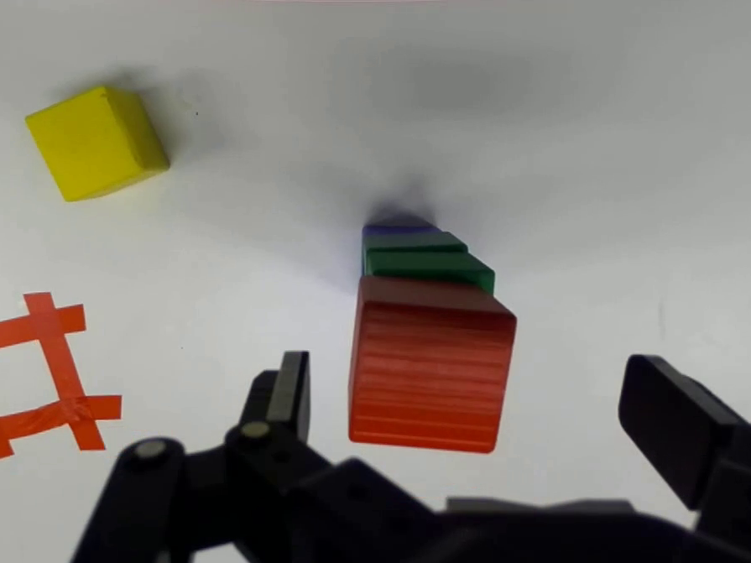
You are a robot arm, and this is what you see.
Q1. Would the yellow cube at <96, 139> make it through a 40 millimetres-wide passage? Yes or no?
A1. No

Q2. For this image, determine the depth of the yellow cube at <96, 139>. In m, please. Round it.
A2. 0.31

